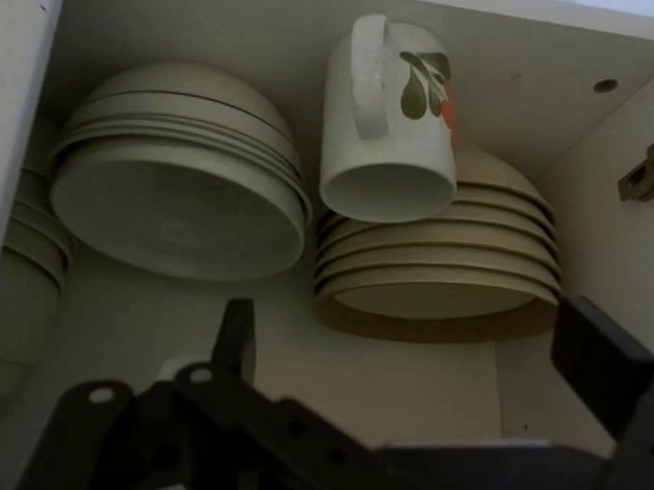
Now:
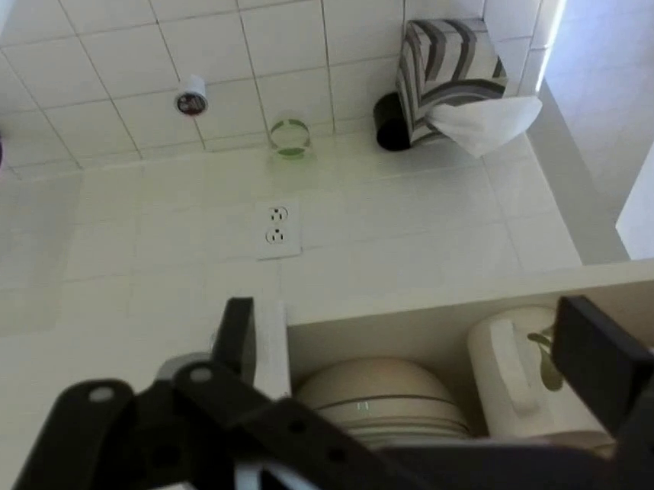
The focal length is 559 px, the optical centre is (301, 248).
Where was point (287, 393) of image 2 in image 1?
[42, 9]
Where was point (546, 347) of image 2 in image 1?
[422, 77]
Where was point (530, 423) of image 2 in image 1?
[372, 147]
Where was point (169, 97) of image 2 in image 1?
out of view
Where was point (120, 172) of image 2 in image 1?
out of view
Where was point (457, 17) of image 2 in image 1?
out of view
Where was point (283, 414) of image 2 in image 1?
on the gripper
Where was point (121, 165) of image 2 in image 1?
out of view
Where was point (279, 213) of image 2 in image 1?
out of view
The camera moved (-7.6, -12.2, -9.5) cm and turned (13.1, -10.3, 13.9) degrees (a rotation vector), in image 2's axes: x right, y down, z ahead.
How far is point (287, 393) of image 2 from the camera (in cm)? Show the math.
In image 1: (42, 9)
Lens distortion: small
Without the rotation = (42, 9) rotated by (-13.1, 10.3, -13.9) degrees = (137, 207)
Shift in y = 207 - 393 = -186 px
Pixels from centre = 207 - 248 = -41 px
Depth = (focal length * move down - pixels from centre * move ahead) / shift = (559 * (-12.2) - (-41) * (-9.5)) / (-186) = (-6819.8 - 389.5) / (-186) = -7209.3 / (-186) = 38.8 cm
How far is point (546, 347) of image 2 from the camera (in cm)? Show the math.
In image 1: (422, 77)
Lens distortion: small
Without the rotation = (422, 77) rotated by (-13.1, 10.3, -13.9) degrees = (493, 168)
Shift in y = 168 - 347 = -179 px
Pixels from centre = 168 - 248 = -80 px
Depth = (focal length * move down - pixels from centre * move ahead) / shift = (559 * (-12.2) - (-80) * (-9.5)) / (-179) = (-6819.8 - 760) / (-179) = -7579.8 / (-179) = 42.3 cm
